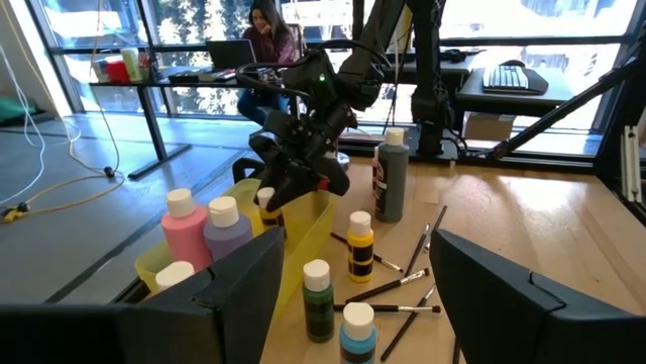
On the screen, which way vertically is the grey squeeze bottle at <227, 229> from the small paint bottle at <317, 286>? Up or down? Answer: up
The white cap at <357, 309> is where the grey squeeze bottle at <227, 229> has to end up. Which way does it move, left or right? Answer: right
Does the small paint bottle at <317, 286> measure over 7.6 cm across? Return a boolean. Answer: false
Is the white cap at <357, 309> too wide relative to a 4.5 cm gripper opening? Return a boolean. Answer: false
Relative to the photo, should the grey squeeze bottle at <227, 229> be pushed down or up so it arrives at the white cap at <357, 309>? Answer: down
